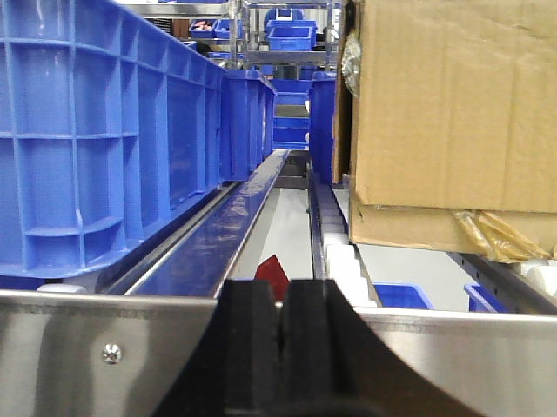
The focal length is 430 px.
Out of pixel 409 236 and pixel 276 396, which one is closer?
pixel 276 396

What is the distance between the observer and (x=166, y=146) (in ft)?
1.181

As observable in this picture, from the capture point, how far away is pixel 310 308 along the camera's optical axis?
0.099 m

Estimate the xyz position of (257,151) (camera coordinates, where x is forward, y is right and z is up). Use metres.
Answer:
(0.765, -0.035, 0.081)

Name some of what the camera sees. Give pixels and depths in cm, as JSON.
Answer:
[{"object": "steel shelf rail", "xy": [105, 347], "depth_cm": 16.6}]

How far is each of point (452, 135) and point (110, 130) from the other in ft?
0.777

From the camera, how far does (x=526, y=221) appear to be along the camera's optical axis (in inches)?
12.66

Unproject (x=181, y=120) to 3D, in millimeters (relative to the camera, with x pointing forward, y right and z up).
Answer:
(422, -93, 75)

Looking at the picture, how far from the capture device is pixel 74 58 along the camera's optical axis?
0.764ft

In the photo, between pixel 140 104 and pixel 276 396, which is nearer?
pixel 276 396

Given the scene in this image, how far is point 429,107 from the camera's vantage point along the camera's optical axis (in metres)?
0.316

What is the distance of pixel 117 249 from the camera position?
27.8 centimetres

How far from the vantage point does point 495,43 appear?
0.997 ft

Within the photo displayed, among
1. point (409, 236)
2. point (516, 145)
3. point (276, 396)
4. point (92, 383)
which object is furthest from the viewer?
point (409, 236)

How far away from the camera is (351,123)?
355 mm

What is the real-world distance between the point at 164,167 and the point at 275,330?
290 mm

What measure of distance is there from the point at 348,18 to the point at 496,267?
0.230m

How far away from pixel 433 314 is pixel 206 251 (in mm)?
157
